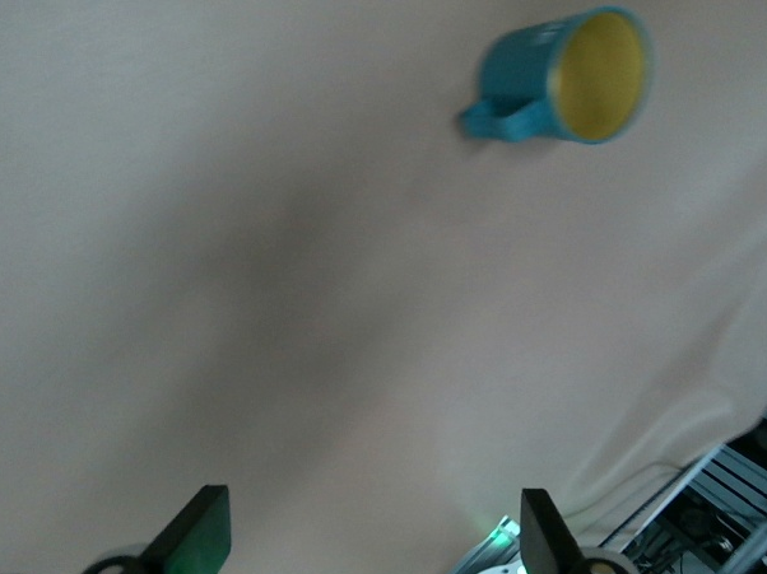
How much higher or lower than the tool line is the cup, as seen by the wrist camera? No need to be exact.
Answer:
up by 21 centimeters
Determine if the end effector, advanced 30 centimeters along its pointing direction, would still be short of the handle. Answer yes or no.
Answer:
no
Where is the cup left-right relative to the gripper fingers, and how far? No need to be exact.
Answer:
right by 14 centimeters
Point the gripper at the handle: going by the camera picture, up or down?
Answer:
up
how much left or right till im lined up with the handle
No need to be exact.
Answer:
right by 6 centimeters
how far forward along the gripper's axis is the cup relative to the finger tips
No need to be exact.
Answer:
21 centimeters
